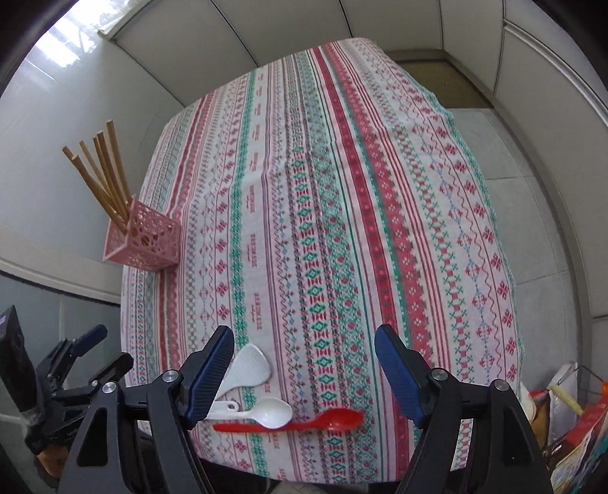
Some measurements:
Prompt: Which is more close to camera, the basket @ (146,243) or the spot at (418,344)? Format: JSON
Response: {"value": "spot at (418,344)"}

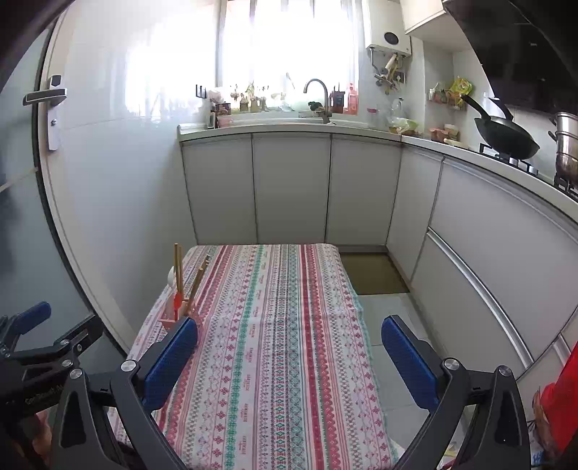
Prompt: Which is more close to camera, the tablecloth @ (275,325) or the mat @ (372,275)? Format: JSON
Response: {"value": "tablecloth"}

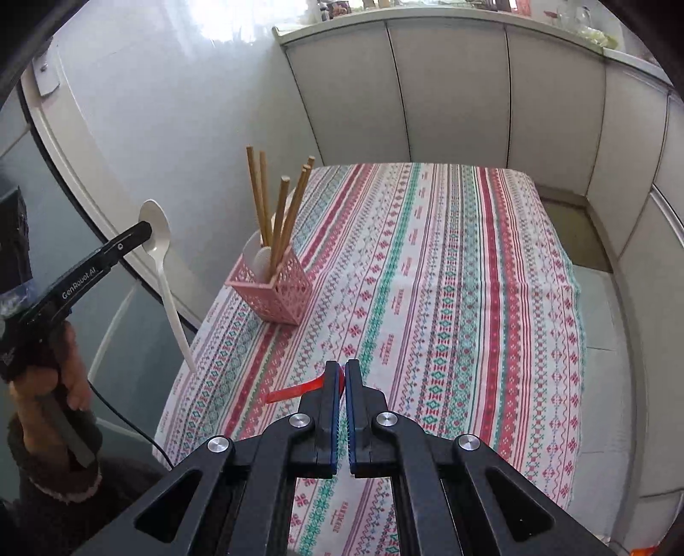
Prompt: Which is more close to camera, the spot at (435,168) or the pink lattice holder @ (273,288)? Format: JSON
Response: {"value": "pink lattice holder @ (273,288)"}

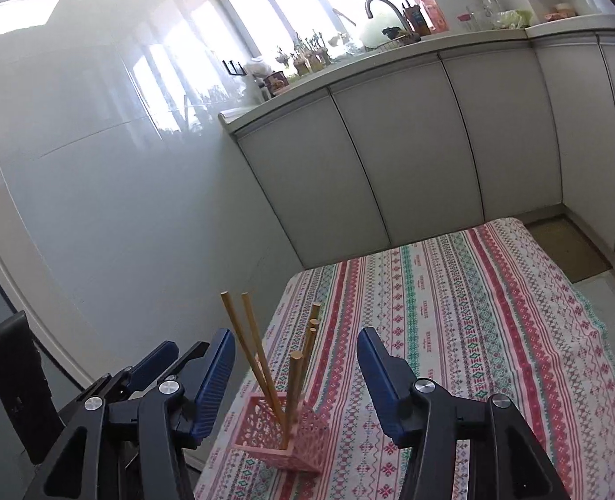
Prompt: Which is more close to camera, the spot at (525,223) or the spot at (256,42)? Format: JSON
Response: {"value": "spot at (525,223)"}

